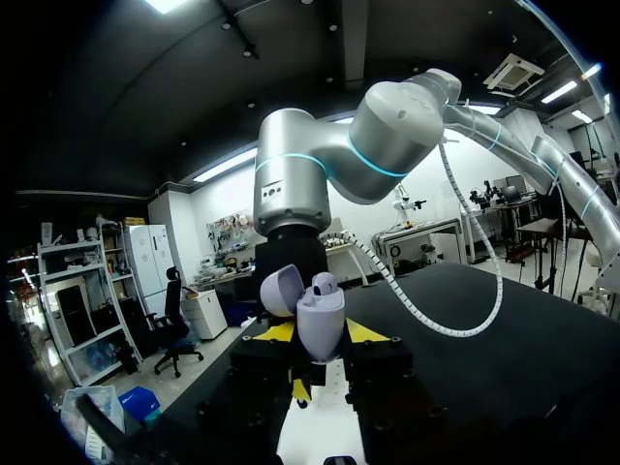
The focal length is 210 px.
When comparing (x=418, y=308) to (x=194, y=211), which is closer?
(x=418, y=308)

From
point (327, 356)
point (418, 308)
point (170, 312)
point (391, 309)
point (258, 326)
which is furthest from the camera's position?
point (170, 312)

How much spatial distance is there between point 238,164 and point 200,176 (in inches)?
29.01

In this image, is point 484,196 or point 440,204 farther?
point 440,204

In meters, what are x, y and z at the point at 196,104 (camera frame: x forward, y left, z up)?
(2.011, 1.866, 2.034)

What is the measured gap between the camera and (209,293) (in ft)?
7.986

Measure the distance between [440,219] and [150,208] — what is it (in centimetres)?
519.5

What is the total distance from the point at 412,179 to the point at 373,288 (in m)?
2.758

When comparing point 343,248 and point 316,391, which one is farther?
point 343,248

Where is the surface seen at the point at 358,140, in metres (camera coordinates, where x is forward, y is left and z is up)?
(0.210, -0.039, 0.117)

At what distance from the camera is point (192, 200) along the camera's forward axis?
3.451 meters

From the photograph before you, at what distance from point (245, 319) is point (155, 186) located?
123.96 inches

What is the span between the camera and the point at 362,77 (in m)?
2.123

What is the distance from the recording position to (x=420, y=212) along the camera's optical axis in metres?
2.839

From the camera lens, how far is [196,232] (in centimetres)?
340.9

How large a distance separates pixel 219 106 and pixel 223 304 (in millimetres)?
3044

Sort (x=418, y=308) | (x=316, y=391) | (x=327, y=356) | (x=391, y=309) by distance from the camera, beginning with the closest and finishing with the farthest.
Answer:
(x=327, y=356), (x=316, y=391), (x=418, y=308), (x=391, y=309)

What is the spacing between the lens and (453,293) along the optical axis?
395 mm

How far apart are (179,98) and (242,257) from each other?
110.01 inches

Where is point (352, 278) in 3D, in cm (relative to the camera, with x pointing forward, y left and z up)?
(306.2, -42.1, -52.8)

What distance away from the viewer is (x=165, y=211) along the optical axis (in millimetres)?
2836

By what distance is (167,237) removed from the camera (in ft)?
9.097

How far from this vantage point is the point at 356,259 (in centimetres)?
273.3
